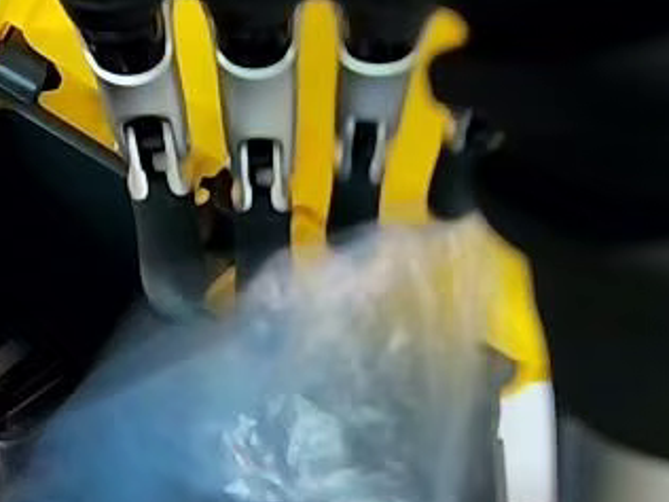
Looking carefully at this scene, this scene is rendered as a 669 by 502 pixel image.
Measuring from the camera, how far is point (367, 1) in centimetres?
7.5

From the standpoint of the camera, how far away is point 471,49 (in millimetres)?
61

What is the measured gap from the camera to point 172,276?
0.608 feet

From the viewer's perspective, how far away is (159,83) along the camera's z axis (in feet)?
0.483

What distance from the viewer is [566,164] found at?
0.188 feet

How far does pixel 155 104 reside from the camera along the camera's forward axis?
0.152 m

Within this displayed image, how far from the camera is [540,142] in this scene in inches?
2.28

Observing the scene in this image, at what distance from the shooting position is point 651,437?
64mm

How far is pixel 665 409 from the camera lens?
0.062m
